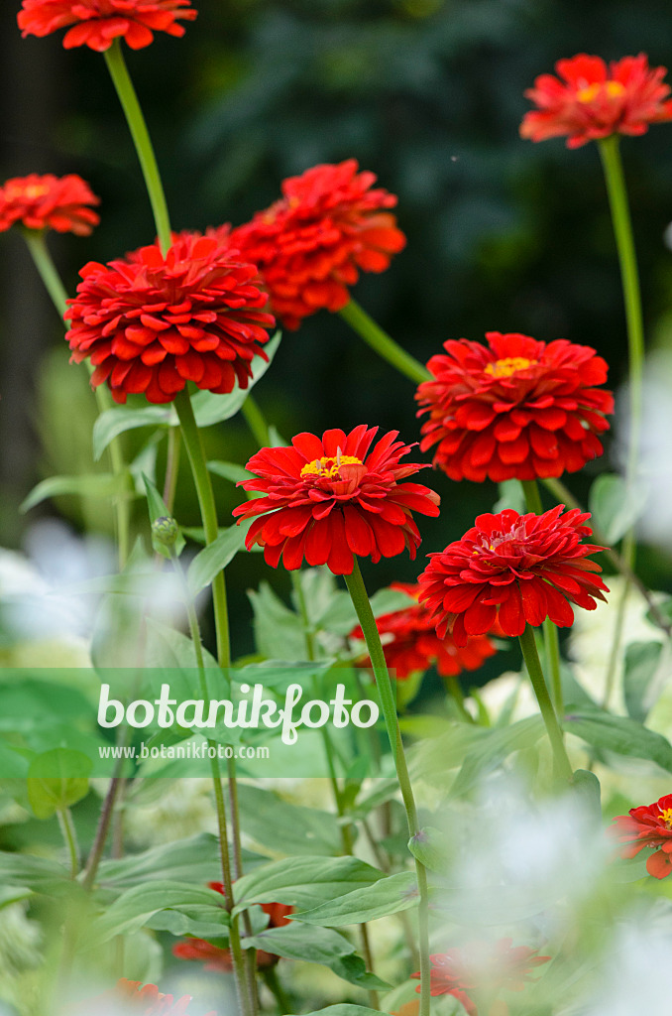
open gripper how much for the green stem located at (139, 140) in cm? Just the number.
=> 0.7
depth of the broad green leaf located at (366, 902)
[cm] Just the number.
=> 58.1
What distance is there between the green stem located at (139, 140) and the broad green leaf located at (366, 902) in cm? Just the number.
=> 34.5
